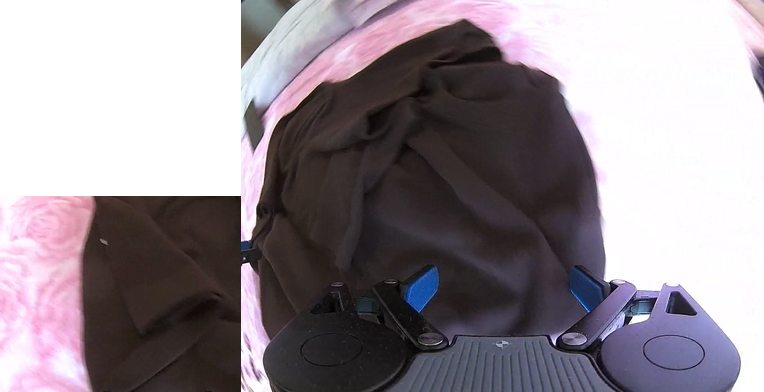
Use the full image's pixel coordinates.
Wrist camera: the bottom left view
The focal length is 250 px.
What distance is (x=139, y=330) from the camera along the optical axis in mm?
176

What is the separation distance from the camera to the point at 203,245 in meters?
0.22

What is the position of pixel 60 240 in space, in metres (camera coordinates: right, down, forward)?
(-0.069, -0.063, 0.273)

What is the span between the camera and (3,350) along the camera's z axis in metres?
0.22

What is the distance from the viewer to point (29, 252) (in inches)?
10.74

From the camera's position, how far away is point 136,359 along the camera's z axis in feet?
0.54

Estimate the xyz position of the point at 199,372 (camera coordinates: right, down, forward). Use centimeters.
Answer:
(5.6, 5.5, 16.1)

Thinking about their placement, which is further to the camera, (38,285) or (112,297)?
(38,285)

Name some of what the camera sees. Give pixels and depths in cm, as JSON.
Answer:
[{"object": "dark brown garment", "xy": [229, 283], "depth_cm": 20.2}]

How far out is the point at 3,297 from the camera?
24.9 cm

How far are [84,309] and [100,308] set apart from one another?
15 millimetres

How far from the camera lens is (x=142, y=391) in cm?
15.3

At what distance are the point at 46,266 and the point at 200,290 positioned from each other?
16.7cm

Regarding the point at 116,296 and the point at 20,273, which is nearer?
the point at 116,296

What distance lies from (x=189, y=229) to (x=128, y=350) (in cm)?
13.3

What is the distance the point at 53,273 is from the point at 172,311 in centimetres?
14.0

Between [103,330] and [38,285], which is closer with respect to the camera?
[103,330]

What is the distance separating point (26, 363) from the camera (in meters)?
0.21
